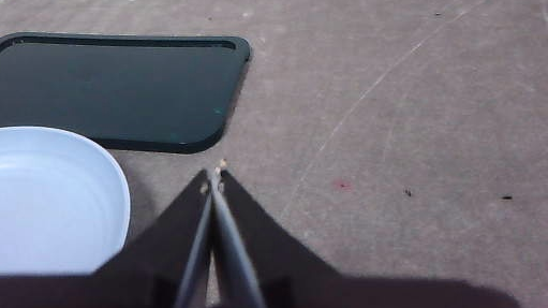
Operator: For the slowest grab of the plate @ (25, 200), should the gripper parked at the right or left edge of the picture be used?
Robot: Right
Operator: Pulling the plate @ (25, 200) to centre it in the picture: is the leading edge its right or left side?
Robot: Right
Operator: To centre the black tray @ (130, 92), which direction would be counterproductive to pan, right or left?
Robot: Right
